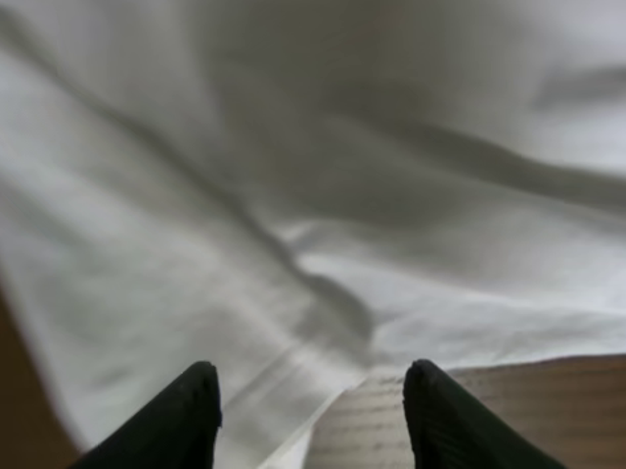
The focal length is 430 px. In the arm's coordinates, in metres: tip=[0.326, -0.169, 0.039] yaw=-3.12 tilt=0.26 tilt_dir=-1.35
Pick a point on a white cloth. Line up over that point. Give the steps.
White cloth: pixel (307, 188)
Spot straight below the gripper: (318, 304)
Error right in the picture ≈ -0.003 m
Error up in the picture ≈ 0.038 m
Picture right, in the arm's axes = (cos(yaw), sin(yaw)) = (cos(-3.12), sin(-3.12)) = (-1.000, -0.022)
Picture up, in the arm's axes = (-sin(yaw), cos(yaw)) = (0.022, -1.000)
Move = error right × picture right + error up × picture up = -0.003 × (-1.000, -0.022) + 0.038 × (0.022, -1.000) = (0.004, -0.038) m
New position = tip + move = (0.326, -0.169) + (0.004, -0.038) = (0.330, -0.207) m
Length of the move = √(0.004² + (-0.038)²) = 0.038 m
Lined up to begin with (within 0.02 m)? 0.038 ≥ 0.02, so no
